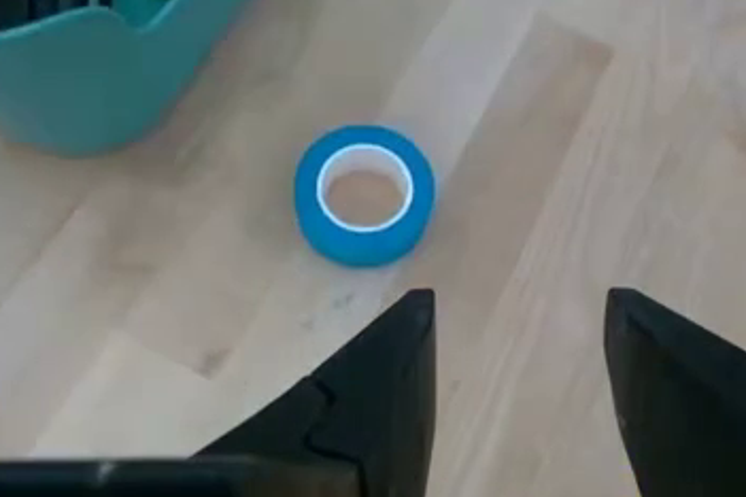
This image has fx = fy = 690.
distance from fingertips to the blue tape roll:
21.5 cm
